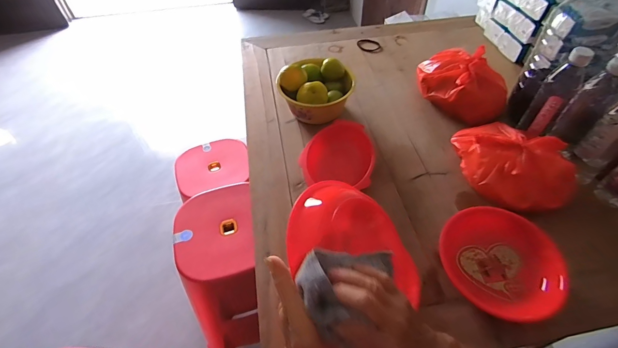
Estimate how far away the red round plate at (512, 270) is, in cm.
54.1
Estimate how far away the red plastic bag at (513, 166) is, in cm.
65.2
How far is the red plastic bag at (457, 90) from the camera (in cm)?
79.1
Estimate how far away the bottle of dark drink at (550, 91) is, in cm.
65.0
